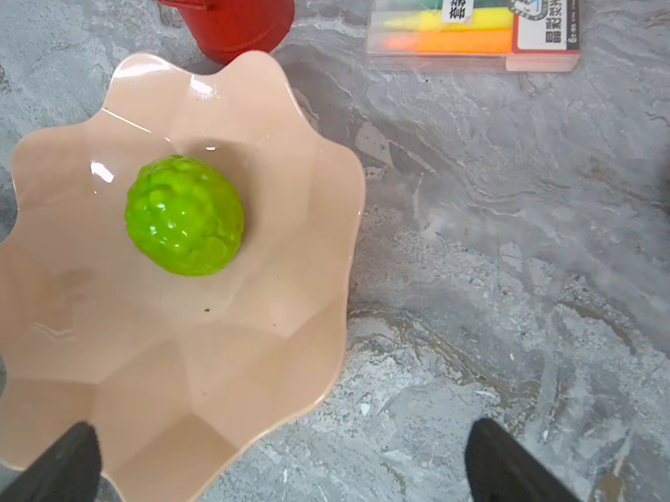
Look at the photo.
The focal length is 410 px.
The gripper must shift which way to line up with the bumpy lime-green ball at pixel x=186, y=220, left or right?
left
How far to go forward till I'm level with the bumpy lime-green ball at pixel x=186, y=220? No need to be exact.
0.14 meters
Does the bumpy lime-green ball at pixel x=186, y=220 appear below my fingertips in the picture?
nope
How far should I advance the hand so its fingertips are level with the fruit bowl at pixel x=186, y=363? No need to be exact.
0.13 meters
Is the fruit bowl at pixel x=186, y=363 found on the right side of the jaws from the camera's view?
nope
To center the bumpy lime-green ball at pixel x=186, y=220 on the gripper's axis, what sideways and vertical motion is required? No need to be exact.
0.05 meters left; 0.02 meters down
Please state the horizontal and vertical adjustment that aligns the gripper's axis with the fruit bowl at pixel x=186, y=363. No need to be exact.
0.05 meters left; 0.11 meters down
